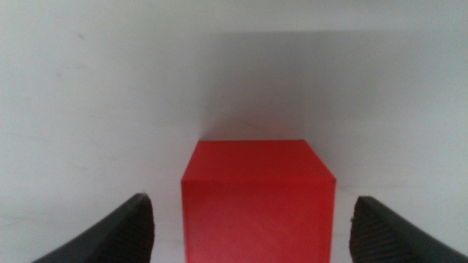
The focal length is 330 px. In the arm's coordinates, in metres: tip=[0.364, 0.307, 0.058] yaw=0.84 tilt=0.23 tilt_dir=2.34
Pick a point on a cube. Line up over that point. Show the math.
Cube: pixel (256, 199)
Where the gripper would land: (249, 222)
Offset right in the image ≈ 0.001 m
Offset up in the image ≈ 0.014 m
Image right, in the arm's axes = (cos(yaw), sin(yaw)) = (cos(0.84), sin(0.84)) = (0.667, 0.745)
Image up, in the arm's axes = (-sin(yaw), cos(yaw)) = (-0.745, 0.667)
Move = offset right · image right + offset up · image up = 0.001 · (0.667, 0.745) + 0.014 · (-0.745, 0.667) = (-0.010, 0.010) m
Target = tip + move = (0.364, 0.307) + (-0.010, 0.010) = (0.354, 0.317) m
Distance to move = √((-0.010)² + 0.010²) = 0.014 m
Lined up before moving (within 0.02 m)? 0.014 < 0.02, so yes
